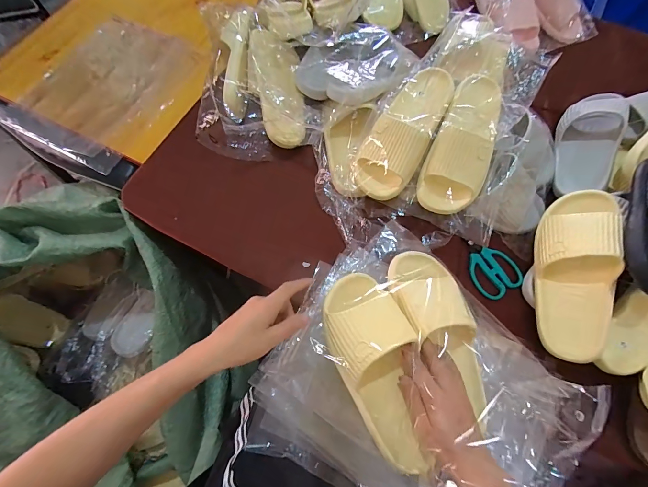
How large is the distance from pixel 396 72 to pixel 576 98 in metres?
0.432

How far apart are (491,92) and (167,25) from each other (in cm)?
89.9

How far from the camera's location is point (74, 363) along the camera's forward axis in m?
0.739

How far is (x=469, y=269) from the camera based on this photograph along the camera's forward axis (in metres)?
0.564

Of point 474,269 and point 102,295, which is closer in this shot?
point 474,269

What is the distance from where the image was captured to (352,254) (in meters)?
0.551

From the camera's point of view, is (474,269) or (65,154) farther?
(65,154)

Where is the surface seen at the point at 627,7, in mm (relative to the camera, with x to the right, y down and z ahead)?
(1265, -980, 1323)

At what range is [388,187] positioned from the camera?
0.536 metres

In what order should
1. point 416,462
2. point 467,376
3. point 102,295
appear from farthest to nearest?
point 102,295 → point 467,376 → point 416,462

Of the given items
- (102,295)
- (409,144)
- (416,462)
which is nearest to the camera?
(416,462)

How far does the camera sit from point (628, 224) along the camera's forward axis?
18.10 inches

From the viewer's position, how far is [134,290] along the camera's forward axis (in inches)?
30.24

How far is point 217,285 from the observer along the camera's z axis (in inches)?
32.30

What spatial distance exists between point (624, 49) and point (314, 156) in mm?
861

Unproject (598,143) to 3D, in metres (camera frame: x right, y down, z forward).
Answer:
(0.544, -0.198, 0.629)

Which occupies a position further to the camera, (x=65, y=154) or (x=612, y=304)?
(x=65, y=154)

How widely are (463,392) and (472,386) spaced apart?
5.1 cm

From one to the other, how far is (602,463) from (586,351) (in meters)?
0.587

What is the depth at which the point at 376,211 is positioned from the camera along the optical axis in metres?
0.568

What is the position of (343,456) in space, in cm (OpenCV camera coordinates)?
(2.6, 27.8, 41.7)

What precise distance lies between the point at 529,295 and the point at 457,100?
359 mm

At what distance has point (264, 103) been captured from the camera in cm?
58.4
